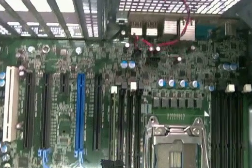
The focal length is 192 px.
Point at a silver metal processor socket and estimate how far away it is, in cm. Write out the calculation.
Position in the image: (175, 156)
Edge pixels: (144, 151), (207, 154)
Apparent span = √((207 - 144)² + (154 - 151)²) = 63 px
Actual span ≈ 7.7 cm
Depth = focal length · actual span / apparent span = 192 · 7.7 / 63 = 23.5 cm
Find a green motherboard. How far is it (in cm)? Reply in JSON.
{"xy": [65, 122], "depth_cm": 23.0}
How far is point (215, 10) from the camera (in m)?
0.194
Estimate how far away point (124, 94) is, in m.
0.228
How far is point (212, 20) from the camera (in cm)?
21.1
